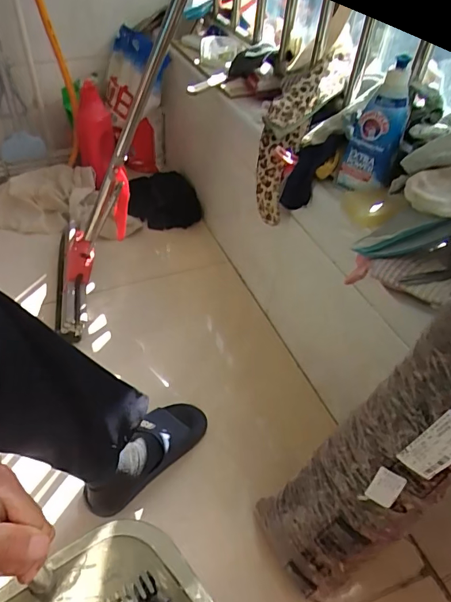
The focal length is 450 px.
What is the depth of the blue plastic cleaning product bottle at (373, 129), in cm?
65.6
